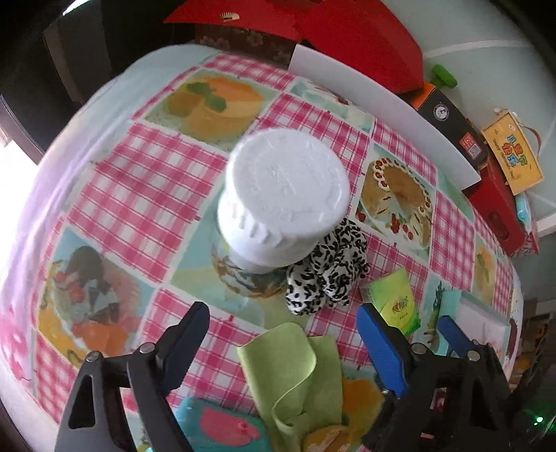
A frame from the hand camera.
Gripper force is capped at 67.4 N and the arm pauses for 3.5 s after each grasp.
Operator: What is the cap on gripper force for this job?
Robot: The gripper force is capped at 67.4 N.
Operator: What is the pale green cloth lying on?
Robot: It is lying on the patterned, pink checked table cover.
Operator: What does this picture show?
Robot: A wrist or gripper camera looks down at a table with a pink checked, patchwork-style cover, holding a white rounded object, a dark spotted scrunched fabric item, a green cloth, a small green packet and other items, with black gripper fingers in view.
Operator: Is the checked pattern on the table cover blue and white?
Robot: No, the checks are pink or red and white.
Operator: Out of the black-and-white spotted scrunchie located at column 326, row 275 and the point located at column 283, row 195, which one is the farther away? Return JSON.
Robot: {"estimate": "black-and-white spotted scrunchie"}
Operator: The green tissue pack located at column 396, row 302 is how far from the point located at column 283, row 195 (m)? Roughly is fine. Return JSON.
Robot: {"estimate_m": 0.15}
